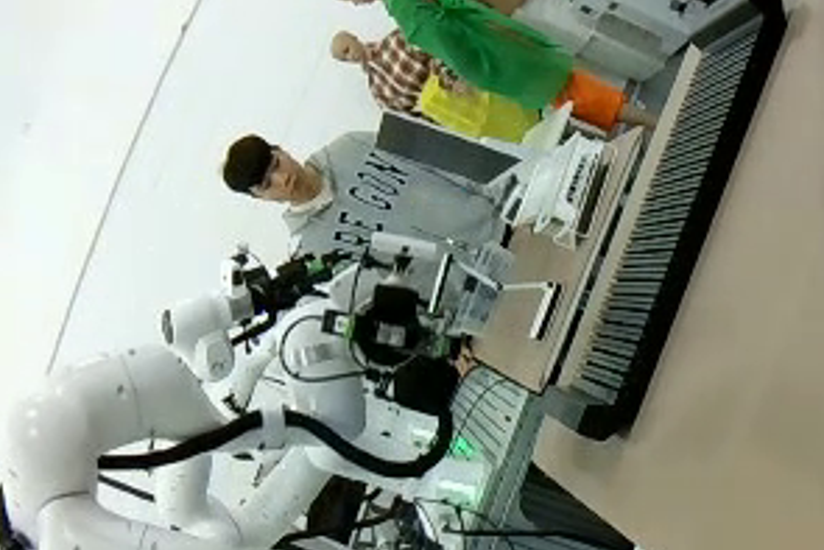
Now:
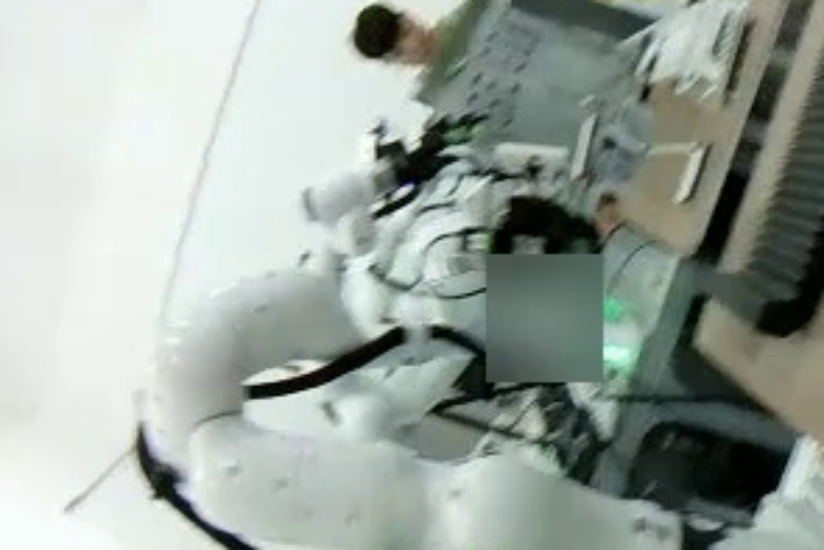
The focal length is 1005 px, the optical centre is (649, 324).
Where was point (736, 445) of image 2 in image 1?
out of view
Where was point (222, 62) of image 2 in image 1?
[98, 190]
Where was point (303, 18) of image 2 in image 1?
[179, 150]
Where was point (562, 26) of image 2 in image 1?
[430, 168]
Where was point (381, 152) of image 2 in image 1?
[240, 278]
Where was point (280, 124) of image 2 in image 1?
[151, 256]
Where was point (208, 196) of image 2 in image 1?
[76, 324]
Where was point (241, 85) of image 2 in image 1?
[115, 214]
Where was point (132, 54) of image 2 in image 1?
[11, 174]
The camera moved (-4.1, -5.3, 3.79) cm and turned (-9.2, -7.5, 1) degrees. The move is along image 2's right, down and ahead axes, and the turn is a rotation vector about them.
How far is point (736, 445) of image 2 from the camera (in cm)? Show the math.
Match in image 1: out of view, so can't triangulate
Depth ≈ 225.7 cm
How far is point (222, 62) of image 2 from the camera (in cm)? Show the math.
Match in image 1: (98, 190)
Lens distortion: too large to triangulate
Depth ≈ 491.3 cm
